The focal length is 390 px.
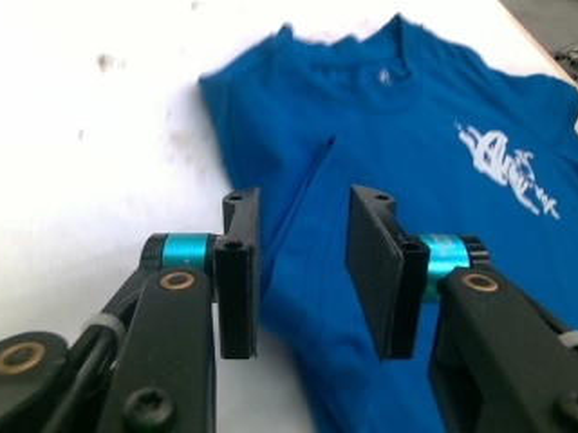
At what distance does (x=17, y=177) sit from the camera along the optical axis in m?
0.13

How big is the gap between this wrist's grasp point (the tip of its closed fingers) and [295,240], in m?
0.05

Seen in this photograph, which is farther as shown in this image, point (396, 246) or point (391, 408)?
point (391, 408)

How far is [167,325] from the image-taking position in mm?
60

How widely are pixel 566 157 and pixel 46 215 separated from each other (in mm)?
378

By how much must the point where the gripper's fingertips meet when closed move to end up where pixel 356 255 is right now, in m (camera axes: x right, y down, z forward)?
(0.014, 0.003, -0.003)

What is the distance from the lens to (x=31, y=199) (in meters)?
0.13

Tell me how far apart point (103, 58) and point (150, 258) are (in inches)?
5.26

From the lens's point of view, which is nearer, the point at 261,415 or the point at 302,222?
the point at 261,415

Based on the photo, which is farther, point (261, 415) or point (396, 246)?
point (261, 415)

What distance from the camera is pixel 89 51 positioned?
6.76 inches

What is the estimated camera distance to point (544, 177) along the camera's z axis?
0.31 meters

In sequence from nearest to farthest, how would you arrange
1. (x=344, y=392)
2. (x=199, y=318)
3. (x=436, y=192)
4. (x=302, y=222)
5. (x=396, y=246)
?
(x=199, y=318) < (x=396, y=246) < (x=344, y=392) < (x=302, y=222) < (x=436, y=192)

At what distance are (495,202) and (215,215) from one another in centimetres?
19.1

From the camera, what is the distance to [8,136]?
0.14 m

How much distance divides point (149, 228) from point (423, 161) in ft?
0.56

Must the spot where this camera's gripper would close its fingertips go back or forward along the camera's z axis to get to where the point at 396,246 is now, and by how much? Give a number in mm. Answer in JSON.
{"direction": "back", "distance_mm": 31}

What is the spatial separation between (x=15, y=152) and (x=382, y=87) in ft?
0.68

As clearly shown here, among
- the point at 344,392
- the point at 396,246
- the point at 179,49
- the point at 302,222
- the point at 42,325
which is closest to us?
the point at 396,246

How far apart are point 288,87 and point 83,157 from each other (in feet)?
0.38

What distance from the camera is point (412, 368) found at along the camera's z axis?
166 mm

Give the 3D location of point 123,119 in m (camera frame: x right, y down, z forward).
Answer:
(-0.070, -0.041, 0.163)

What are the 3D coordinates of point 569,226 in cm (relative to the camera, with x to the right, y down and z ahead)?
(20.1, 0.7, 28.9)

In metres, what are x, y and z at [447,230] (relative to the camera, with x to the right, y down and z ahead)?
(0.088, 0.008, 0.222)

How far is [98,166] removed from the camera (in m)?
0.15

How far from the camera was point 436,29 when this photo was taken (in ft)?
1.19

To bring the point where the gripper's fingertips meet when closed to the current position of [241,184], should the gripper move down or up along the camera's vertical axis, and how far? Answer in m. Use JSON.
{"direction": "up", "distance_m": 0.021}
